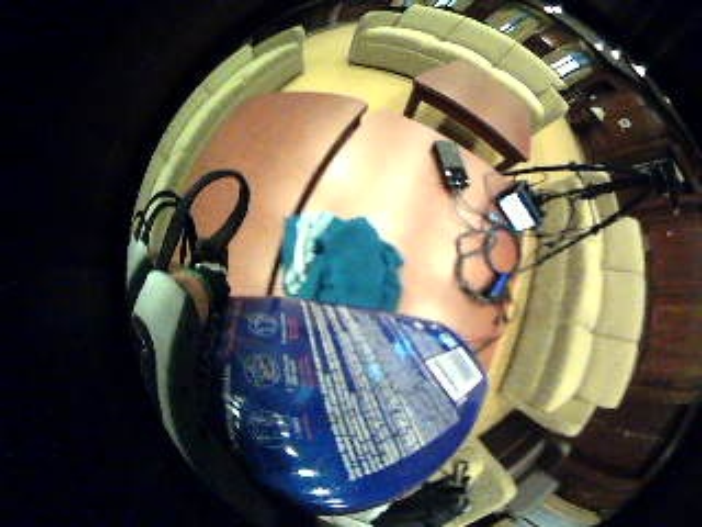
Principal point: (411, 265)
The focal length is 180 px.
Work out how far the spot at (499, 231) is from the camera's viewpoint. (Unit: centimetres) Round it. approximately 47 cm
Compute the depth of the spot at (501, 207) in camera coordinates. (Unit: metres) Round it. approximately 0.47 m
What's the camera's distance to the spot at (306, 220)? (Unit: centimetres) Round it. approximately 31 cm
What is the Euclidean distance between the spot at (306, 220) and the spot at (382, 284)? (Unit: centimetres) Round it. approximately 20 cm
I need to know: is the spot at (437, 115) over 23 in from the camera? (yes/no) yes
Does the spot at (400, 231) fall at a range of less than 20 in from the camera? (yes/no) yes
